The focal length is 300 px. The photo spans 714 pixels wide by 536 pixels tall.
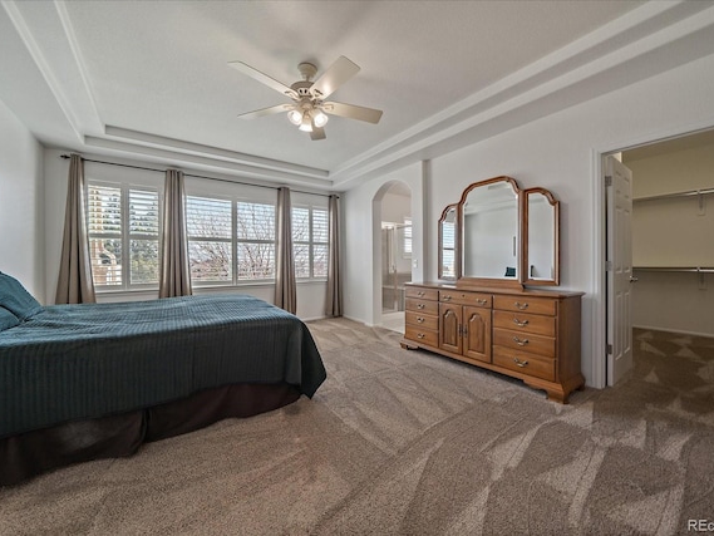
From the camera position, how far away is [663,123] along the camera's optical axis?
2192 mm

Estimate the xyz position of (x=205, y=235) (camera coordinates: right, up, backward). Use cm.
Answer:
(-236, 51, -482)

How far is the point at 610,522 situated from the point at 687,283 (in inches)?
183

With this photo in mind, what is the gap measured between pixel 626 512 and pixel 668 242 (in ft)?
15.4

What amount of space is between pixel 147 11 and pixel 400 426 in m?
3.11

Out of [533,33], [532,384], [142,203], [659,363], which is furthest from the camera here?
[142,203]

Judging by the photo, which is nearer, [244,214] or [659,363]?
[659,363]

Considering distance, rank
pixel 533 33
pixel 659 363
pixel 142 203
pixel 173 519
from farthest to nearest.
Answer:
pixel 142 203 → pixel 659 363 → pixel 533 33 → pixel 173 519

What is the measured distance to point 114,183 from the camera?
4.20 metres

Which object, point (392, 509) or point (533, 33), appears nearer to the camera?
point (392, 509)

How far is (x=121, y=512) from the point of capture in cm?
139

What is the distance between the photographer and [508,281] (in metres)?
3.11

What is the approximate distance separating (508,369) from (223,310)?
2.57 metres

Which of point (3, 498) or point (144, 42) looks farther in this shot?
point (144, 42)

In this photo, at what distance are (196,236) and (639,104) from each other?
5339 mm

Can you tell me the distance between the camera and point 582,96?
98.1 inches

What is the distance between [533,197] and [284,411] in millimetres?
2982

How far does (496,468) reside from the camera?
1.60 m

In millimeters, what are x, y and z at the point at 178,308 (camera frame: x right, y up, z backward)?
(-1608, -364, -2804)

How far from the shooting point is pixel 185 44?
87.5 inches

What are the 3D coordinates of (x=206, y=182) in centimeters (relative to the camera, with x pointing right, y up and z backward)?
(-233, 133, -480)

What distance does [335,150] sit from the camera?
4.30 m

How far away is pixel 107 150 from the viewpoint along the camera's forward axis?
3865mm
